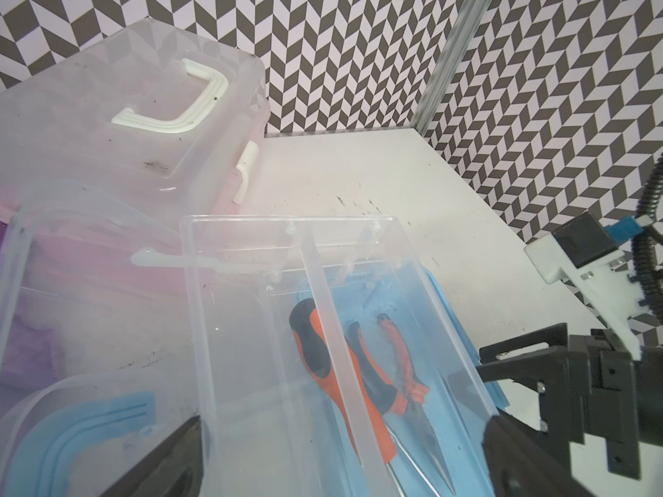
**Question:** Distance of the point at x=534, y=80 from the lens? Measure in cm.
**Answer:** 52.7cm.

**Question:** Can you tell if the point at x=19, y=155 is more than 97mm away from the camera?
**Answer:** Yes.

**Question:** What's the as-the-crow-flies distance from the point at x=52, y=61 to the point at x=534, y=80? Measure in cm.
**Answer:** 72.1cm.

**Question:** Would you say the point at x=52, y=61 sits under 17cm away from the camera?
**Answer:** No.

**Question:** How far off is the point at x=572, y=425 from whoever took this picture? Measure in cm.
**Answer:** 15.1cm.

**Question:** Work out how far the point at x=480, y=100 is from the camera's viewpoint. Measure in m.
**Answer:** 0.611m.

